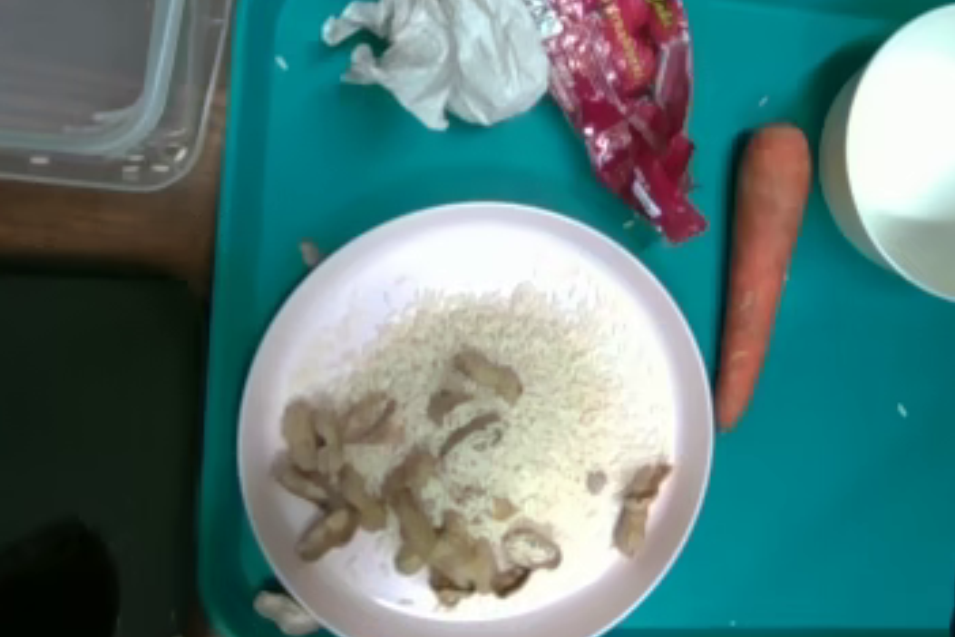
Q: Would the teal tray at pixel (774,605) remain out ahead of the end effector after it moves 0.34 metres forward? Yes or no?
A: no
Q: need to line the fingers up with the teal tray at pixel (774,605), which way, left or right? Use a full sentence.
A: Measured against the claw, the teal tray at pixel (774,605) lies right.
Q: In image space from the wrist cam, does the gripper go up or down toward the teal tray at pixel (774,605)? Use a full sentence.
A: For pointing at the teal tray at pixel (774,605), the required shift in the wrist image is down.
